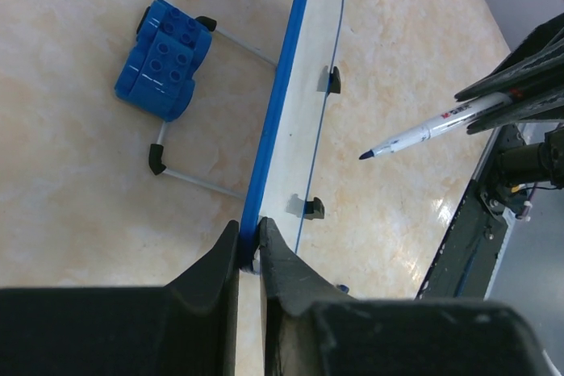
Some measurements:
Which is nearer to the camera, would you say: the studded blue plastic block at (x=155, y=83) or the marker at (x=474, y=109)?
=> That would be the marker.
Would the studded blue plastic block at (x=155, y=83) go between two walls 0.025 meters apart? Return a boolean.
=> false
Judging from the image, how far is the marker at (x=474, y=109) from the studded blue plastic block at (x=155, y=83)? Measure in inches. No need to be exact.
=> It's about 8 inches.
